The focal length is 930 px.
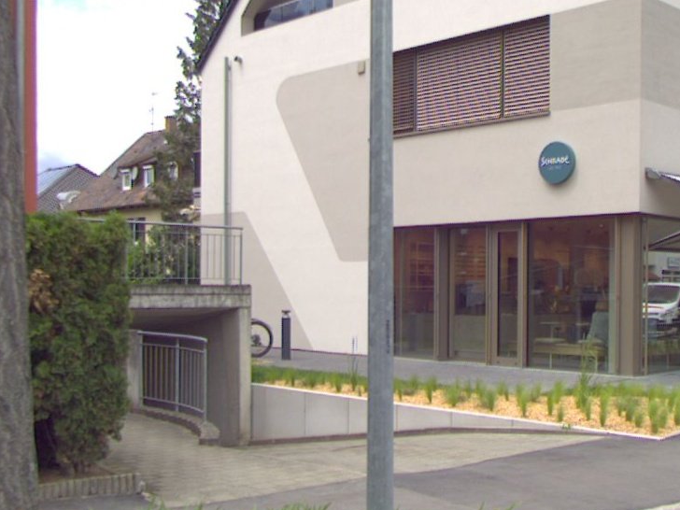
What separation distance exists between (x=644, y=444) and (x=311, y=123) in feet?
43.8

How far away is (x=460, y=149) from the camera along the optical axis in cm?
1795

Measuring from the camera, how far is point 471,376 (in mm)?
15202

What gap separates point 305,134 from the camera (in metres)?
21.3

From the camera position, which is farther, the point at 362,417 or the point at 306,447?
the point at 362,417

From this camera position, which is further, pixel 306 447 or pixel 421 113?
pixel 421 113

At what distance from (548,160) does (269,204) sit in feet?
26.3

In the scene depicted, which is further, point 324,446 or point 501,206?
point 501,206

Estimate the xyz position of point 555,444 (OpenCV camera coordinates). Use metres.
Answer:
(2.18, 1.84, 9.26)

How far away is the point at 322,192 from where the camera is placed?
20857mm

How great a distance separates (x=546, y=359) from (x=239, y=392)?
681 cm

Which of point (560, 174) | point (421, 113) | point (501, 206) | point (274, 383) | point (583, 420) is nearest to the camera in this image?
point (583, 420)

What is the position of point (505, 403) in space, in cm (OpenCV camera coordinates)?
(220, 190, 1216)

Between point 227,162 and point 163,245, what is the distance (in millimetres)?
9176

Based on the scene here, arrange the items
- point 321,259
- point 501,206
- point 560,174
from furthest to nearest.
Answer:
1. point 321,259
2. point 501,206
3. point 560,174

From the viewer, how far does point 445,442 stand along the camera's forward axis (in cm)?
1025

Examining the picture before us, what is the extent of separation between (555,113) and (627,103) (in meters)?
1.41

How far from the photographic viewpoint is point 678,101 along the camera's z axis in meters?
16.0

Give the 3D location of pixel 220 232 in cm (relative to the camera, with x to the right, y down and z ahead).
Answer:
(-301, -55, 2372)

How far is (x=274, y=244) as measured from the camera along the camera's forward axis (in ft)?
72.5

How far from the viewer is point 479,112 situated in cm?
1784

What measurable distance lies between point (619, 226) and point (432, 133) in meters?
4.52

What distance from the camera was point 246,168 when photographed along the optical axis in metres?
23.0
